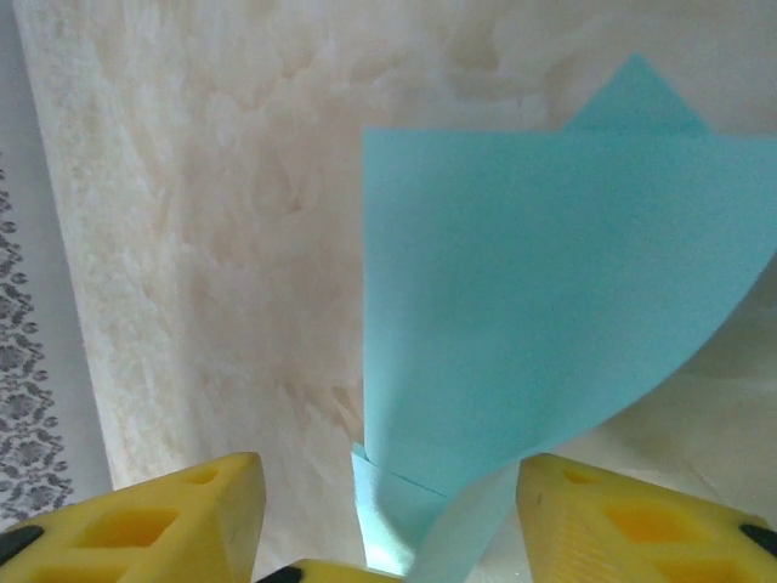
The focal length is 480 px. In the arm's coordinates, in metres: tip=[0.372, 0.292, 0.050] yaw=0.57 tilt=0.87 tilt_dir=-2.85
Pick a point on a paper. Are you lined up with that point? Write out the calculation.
Paper: pixel (549, 272)
Going straight down, the gripper lands at: (505, 415)
Offset right in the picture ~ 0.010 m
Offset up in the picture ~ 0.038 m
Picture right, in the arm's axes = (cos(yaw), sin(yaw)) = (cos(0.57), sin(0.57)) = (0.842, 0.540)
Picture up, in the arm's axes = (-sin(yaw), cos(yaw)) = (-0.540, 0.842)
Move = offset right * picture right + offset up * picture up = 0.010 * (0.842, 0.540) + 0.038 * (-0.540, 0.842) = (-0.012, 0.037) m
New position = tip + move = (0.372, 0.292) + (-0.012, 0.037) = (0.360, 0.329) m
Length of the move = sqrt((-0.012)**2 + 0.037**2) = 0.039 m
Lined up (within 0.02 m)? 0.039 >= 0.02, so no
